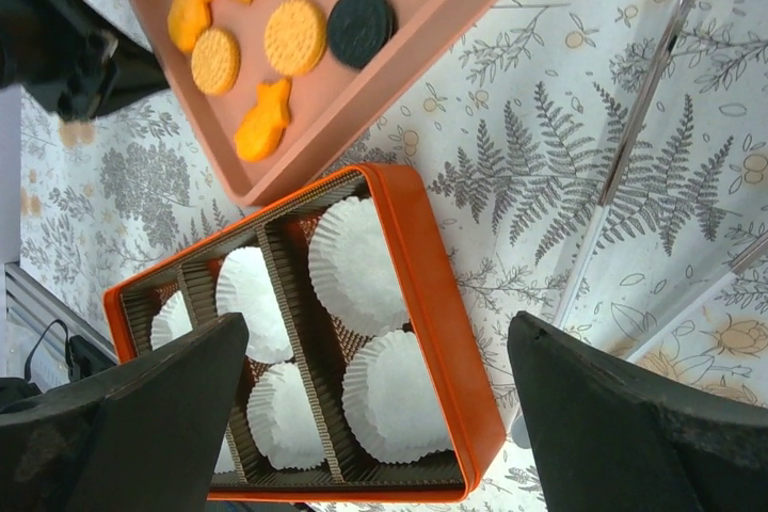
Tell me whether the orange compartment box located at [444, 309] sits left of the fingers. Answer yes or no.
No
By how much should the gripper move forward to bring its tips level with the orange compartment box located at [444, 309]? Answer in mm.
About 74 millimeters
